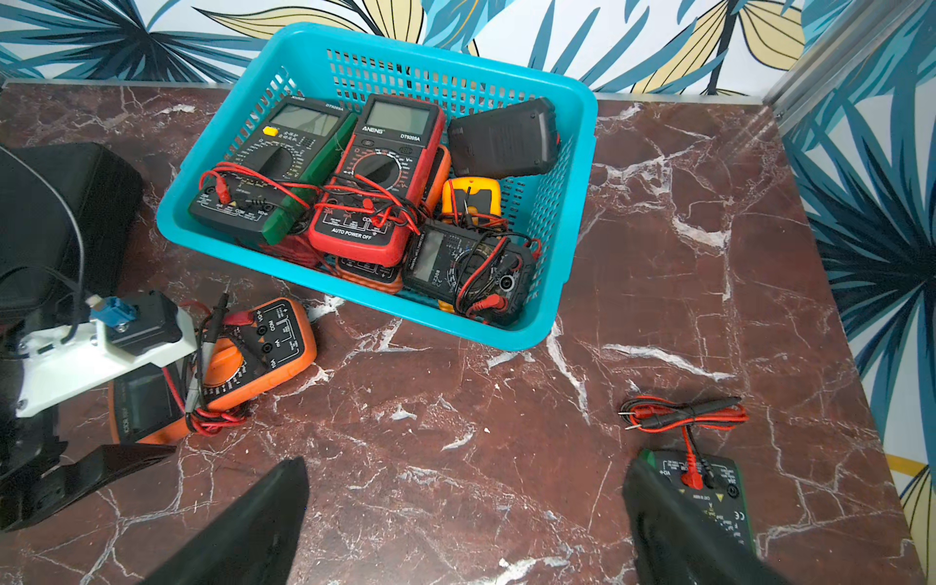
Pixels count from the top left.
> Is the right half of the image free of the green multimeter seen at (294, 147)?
Yes
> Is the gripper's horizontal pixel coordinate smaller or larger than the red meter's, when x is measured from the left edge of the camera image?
Larger
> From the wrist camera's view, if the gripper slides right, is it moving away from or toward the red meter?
Away from
